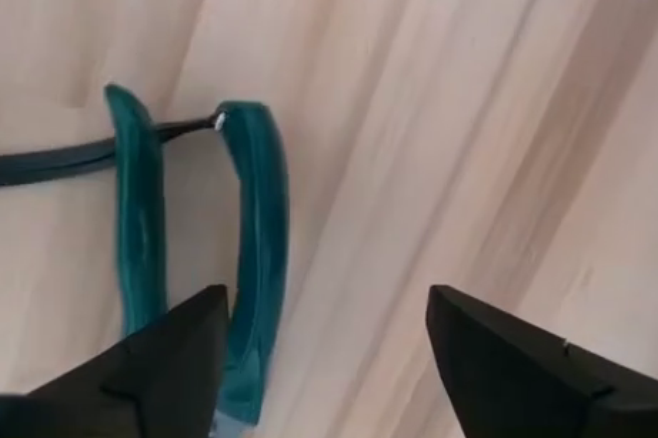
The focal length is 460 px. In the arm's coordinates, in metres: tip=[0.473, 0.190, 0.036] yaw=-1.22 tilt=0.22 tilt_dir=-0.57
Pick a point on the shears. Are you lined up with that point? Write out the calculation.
Shears: pixel (250, 226)
Where the gripper would land: (297, 260)
Gap right in the picture ≈ -0.017 m
Gap up in the picture ≈ 0.016 m
Picture right, in the arm's axes = (cos(yaw), sin(yaw)) = (cos(-1.22), sin(-1.22)) = (0.344, -0.939)
Picture up, in the arm's axes = (-sin(yaw), cos(yaw)) = (0.939, 0.344)
Move = gap right × picture right + gap up × picture up = -0.017 × (0.344, -0.939) + 0.016 × (0.939, 0.344) = (0.009, 0.021) m
New position = tip + move = (0.473, 0.190) + (0.009, 0.021) = (0.482, 0.211) m
Distance to move = √(0.009² + 0.021²) = 0.023 m
Lined up (within 0.02 m)? 0.023 ≥ 0.02, so no
